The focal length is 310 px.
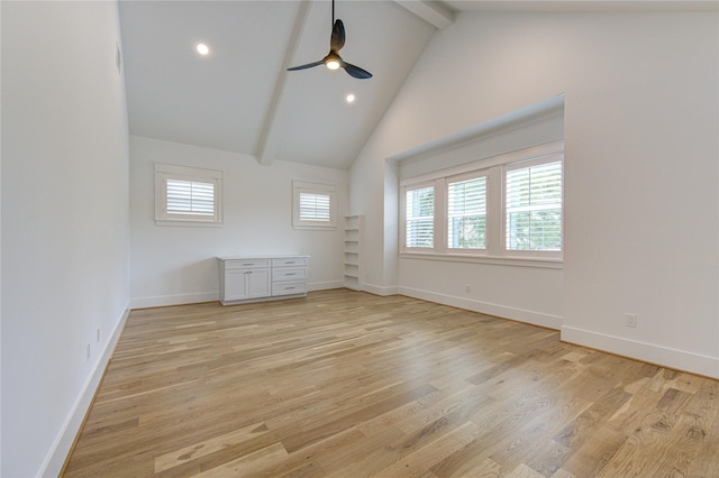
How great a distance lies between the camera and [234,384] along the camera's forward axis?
2355mm

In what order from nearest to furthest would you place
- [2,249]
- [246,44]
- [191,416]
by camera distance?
[2,249]
[191,416]
[246,44]

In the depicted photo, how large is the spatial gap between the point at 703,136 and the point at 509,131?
2.00 metres

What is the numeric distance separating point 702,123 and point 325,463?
3744mm

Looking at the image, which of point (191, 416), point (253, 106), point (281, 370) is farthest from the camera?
point (253, 106)

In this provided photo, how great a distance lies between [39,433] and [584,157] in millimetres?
4477

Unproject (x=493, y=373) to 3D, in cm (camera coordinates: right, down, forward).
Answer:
(110, 110, 254)

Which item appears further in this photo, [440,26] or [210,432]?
[440,26]

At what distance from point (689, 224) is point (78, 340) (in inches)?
183

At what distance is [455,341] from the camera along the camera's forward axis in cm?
332

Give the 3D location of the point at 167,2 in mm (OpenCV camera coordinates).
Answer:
(-2223, -2744, 3586)

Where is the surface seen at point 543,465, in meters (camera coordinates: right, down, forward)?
(0.90, 1.11, 1.52)

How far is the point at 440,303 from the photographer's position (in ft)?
17.1

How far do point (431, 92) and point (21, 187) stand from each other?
501 centimetres

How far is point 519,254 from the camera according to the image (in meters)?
4.20

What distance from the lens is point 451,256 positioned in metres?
5.12

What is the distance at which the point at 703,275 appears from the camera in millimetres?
2537

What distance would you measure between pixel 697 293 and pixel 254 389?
3.66 meters

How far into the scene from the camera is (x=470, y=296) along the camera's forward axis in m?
4.79

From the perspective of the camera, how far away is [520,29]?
12.4 ft

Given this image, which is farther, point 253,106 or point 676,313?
point 253,106

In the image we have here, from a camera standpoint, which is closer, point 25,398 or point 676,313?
point 25,398

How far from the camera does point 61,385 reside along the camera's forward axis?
63.2 inches
